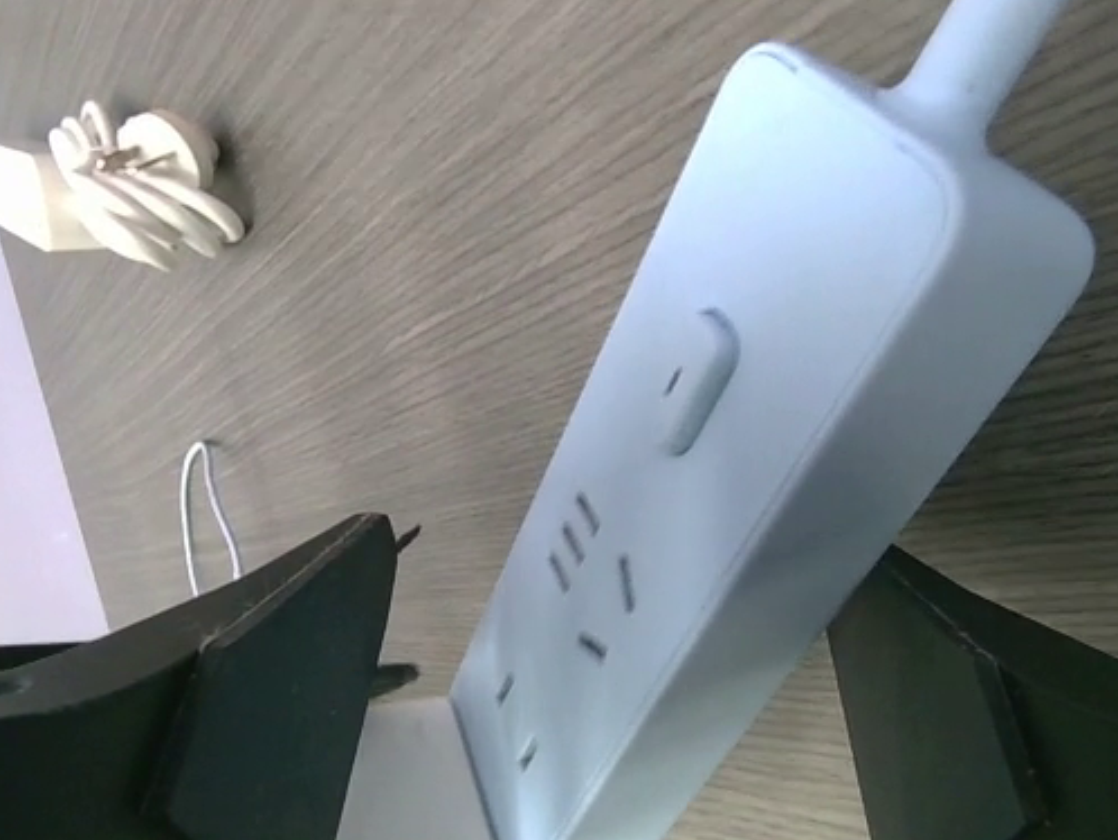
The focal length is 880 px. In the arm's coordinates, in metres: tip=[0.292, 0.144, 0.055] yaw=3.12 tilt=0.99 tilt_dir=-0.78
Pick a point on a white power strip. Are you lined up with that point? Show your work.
White power strip: at (851, 281)
Where the gripper would land if lowered vertically: (602, 543)
Error right in the picture ≈ 0.057 m
Error up in the picture ≈ 0.049 m
Picture right, in the arm's axes = (cos(yaw), sin(yaw)) = (cos(3.12), sin(3.12)) = (-1.000, 0.022)
Picture up, in the arm's axes = (-sin(yaw), cos(yaw)) = (-0.022, -1.000)
Move = error right · picture right + error up · picture up = 0.057 · (-1.000, 0.022) + 0.049 · (-0.022, -1.000) = (-0.058, -0.048) m
Target = tip + move = (0.292, 0.144) + (-0.058, -0.048) = (0.234, 0.096) m
Distance to move = √((-0.058)² + (-0.048)²) = 0.075 m
Lined up (within 0.02 m)? 0.075 ≥ 0.02, so no
